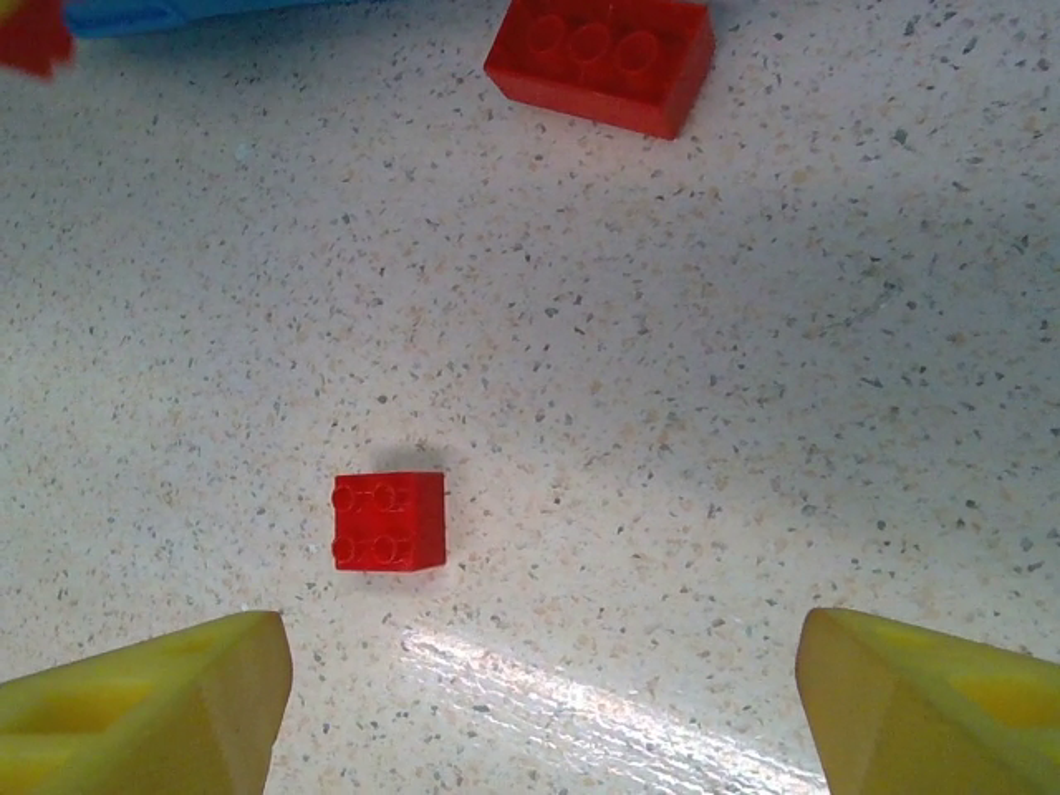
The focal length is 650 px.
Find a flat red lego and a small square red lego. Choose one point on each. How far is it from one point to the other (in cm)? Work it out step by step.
Flat red lego: pixel (602, 62), depth: about 19.2 cm
Small square red lego: pixel (391, 520), depth: about 20.7 cm
Offset in the image plane: about 15.4 cm
Depth offset = 20.7 - 19.2 = 1.5 cm
Distance = sqrt(offset in the image plane^2 + depth offset^2) = sqrt(15.4^2 + 1.5^2) = 15.5 cm
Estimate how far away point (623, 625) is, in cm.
19.2
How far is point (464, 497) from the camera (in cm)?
21.8
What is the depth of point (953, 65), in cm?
17.3
